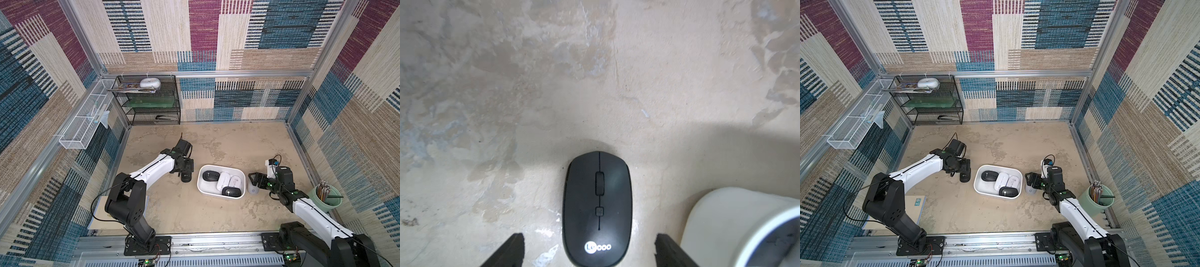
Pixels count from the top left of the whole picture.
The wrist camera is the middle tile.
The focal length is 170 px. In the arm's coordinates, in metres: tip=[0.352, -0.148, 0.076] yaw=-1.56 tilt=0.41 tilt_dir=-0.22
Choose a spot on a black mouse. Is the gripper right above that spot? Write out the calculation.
Black mouse: at (597, 208)
Spot straight below the gripper: (588, 215)
Offset right in the image ≈ 0.006 m
Offset up in the image ≈ 0.004 m
Image right, in the arm's axes = (cos(yaw), sin(yaw)) = (cos(-1.56), sin(-1.56)) = (0.011, -1.000)
Image up, in the arm's axes = (-sin(yaw), cos(yaw)) = (1.000, 0.011)
Move = offset right × image right + offset up × image up = 0.006 × (0.011, -1.000) + 0.004 × (1.000, 0.011) = (0.004, -0.006) m
Goal = tip + move = (0.352, -0.148) + (0.004, -0.006) = (0.356, -0.154) m
Length of the move = √(0.004² + (-0.006)²) = 0.007 m
Lined up (within 0.02 m)? 0.007 < 0.02, so yes
